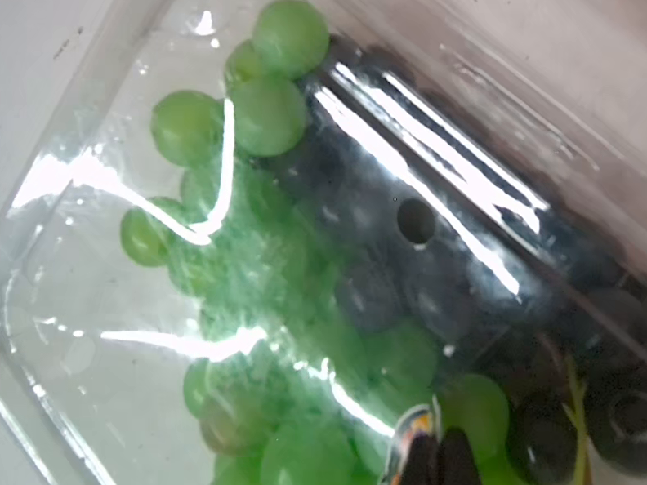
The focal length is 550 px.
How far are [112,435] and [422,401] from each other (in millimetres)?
153

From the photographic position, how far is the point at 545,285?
119 millimetres

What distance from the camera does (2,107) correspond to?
0.828 feet

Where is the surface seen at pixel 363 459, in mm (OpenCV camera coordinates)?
(10, 43, 128)

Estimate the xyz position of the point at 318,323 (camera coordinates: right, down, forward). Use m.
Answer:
(0.000, 0.017, 0.135)

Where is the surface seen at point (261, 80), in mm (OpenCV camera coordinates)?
(-15, -38, 139)

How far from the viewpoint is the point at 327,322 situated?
13.4 centimetres

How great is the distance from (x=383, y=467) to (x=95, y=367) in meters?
0.148

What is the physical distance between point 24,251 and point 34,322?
1.05 inches

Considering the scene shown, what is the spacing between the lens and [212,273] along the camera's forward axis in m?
0.149

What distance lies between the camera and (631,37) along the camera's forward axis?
0.432 ft

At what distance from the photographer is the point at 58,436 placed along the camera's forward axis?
0.828 feet

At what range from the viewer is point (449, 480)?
0.083 meters

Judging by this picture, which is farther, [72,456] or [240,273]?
[72,456]

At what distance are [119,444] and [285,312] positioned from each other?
0.127 m

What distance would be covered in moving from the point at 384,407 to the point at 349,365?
0.012m

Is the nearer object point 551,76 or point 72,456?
point 551,76

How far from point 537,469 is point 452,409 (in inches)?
0.92

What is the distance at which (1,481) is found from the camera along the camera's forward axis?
0.270 metres

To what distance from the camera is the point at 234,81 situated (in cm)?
14.8
